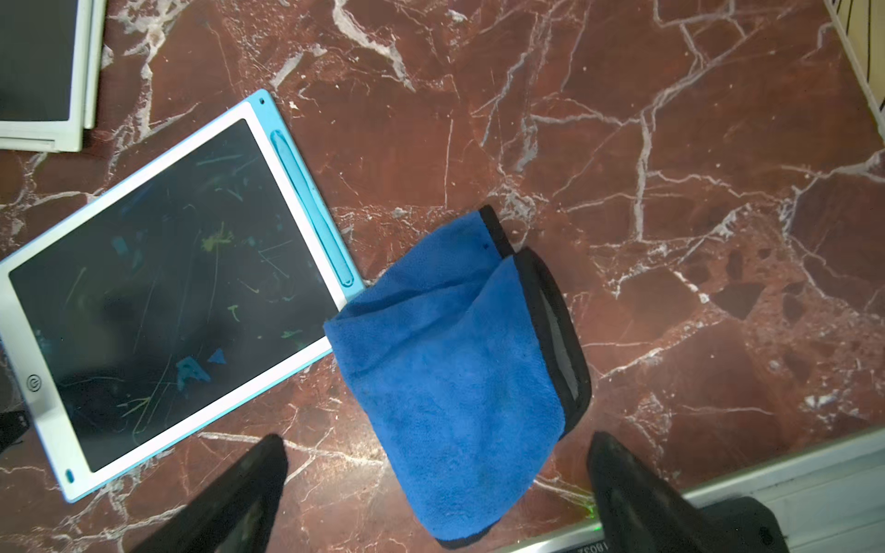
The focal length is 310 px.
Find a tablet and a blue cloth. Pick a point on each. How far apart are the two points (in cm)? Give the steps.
Tablet: at (170, 300), depth ≈ 24.4 cm
Blue cloth: at (434, 340), depth ≈ 19.2 cm
Gap across the image ≈ 20.9 cm
Depth gap = 24.4 − 19.2 = 5.2 cm
Distance = √(gap across the image² + depth gap²) = √(20.9² + 5.2²) = 21.5 cm
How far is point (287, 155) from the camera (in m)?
0.236
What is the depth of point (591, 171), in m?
0.218
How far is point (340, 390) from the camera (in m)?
0.231
